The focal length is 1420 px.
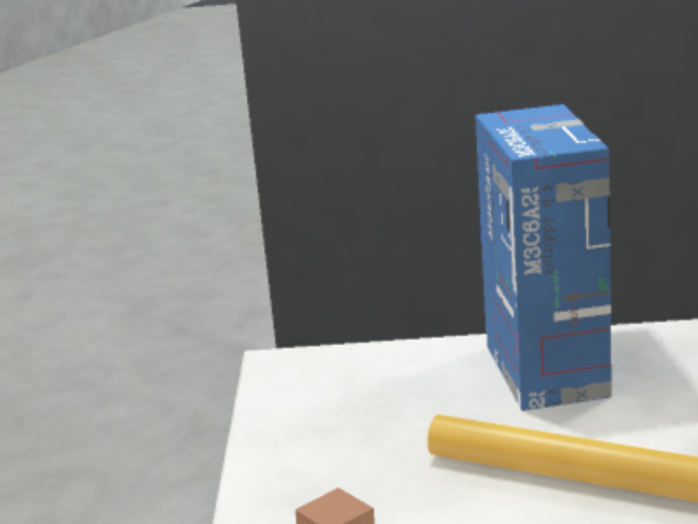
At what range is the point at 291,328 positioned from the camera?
1324 millimetres

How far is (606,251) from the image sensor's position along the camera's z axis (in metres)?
0.86

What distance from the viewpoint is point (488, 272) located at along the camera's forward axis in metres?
0.94

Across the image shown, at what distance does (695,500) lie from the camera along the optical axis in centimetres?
77.1

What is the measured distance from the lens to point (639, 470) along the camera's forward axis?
779mm

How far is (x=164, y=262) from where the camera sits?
9.750 feet

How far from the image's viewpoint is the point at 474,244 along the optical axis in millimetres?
1288

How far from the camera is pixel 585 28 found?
121.0 cm

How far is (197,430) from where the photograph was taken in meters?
2.29
